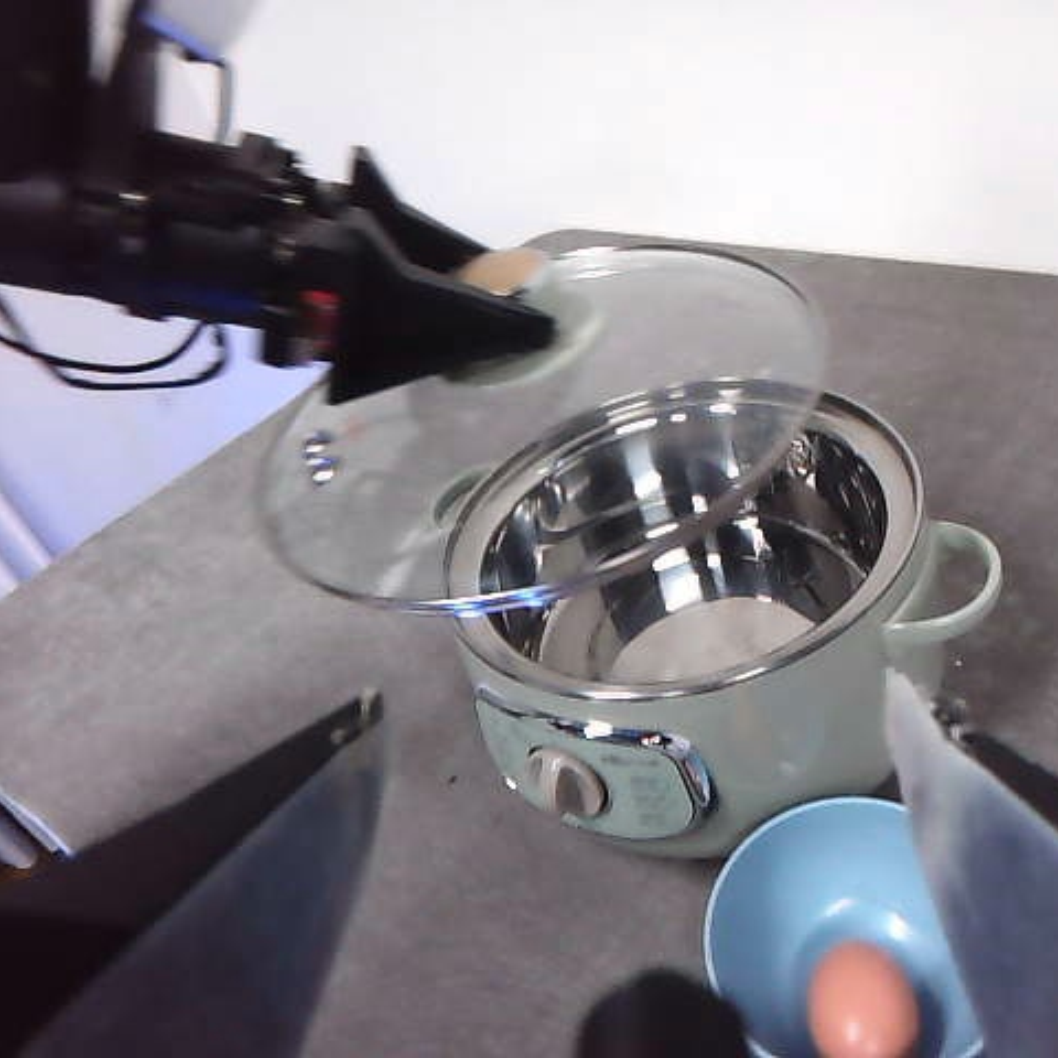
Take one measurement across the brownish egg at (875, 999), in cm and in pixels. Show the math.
Physical span ~ 4.2 cm
Edges: (807, 999), (915, 999)
Span in pixels = 915 - 807 = 108 px
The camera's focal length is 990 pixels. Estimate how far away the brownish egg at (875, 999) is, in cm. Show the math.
Depth = focal length * physical span / span in pixels = 990 * 4.2 / 108 = 38.5 cm
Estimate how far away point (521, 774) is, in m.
0.448
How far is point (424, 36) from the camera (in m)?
1.083
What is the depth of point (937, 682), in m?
0.473
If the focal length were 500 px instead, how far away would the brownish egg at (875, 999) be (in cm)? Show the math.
Depth = focal length * physical span / span in pixels = 500 * 4.2 / 108 = 19.4 cm
